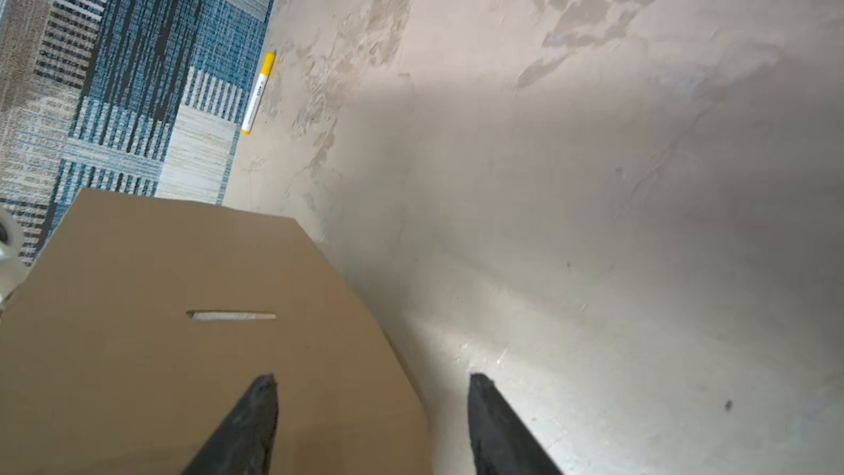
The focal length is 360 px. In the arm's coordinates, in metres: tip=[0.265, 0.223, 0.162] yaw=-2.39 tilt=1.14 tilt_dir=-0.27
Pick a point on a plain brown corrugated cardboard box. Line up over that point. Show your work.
Plain brown corrugated cardboard box: pixel (103, 384)
Spot straight below the gripper: (580, 379)
Error right in the image ~ -0.083 m
Error up in the image ~ 0.002 m
Image right, in the arm's axes = (cos(yaw), sin(yaw)) = (cos(-2.39), sin(-2.39)) = (-0.731, -0.683)
Image up, in the arm's axes = (-sin(yaw), cos(yaw)) = (0.683, -0.731)
Move = error right * image right + error up * image up = -0.083 * (-0.731, -0.683) + 0.002 * (0.683, -0.731) = (0.062, 0.055) m
Goal = tip + move = (0.265, 0.223) + (0.062, 0.055) = (0.327, 0.278) m
Length of the move = sqrt(0.062**2 + 0.055**2) = 0.083 m
Lined up before moving (within 0.02 m)? 0.083 >= 0.02, so no
